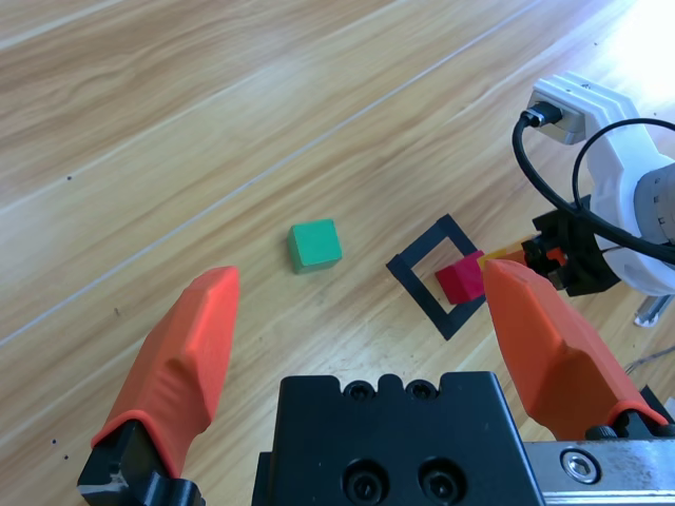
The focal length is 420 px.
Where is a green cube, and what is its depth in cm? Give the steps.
Pixel: (314, 248)
Opposite edges: (310, 223), (318, 269)
Apparent size = √((318 − 310)² + (269 − 223)²) = 47 px
Physical size ≈ 4.4 cm
Distance from the camera = focal length × physical size / apparent size = 420 × 4.4 / 47 = 39.3 cm
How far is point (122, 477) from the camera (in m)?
0.069
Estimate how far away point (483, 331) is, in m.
0.450
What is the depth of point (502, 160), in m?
0.516
